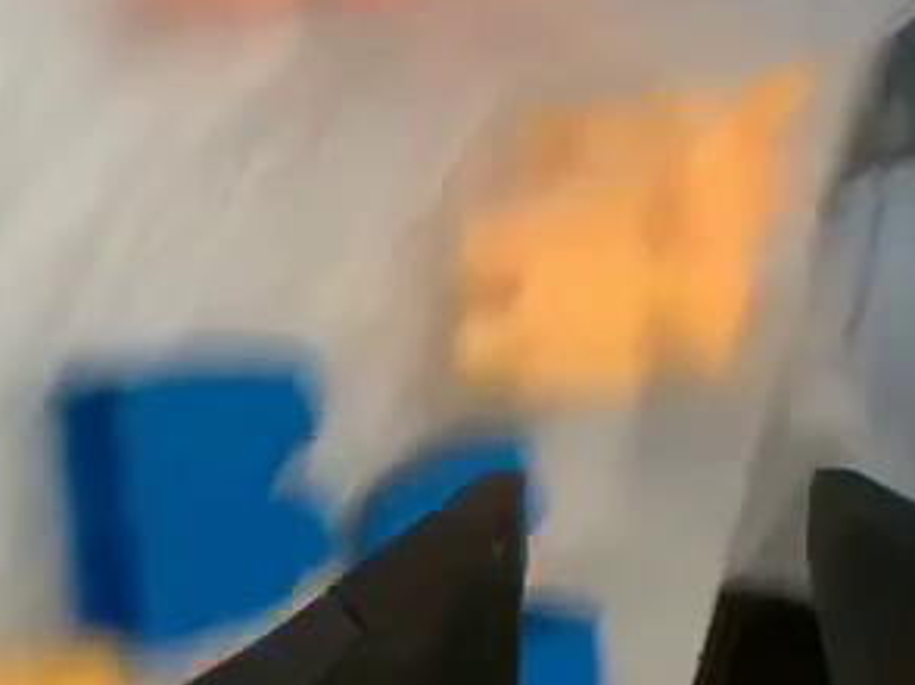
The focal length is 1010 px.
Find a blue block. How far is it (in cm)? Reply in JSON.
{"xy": [200, 540], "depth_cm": 22.6}
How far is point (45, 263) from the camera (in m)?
0.232
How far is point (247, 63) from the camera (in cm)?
27.8
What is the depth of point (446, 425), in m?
0.332
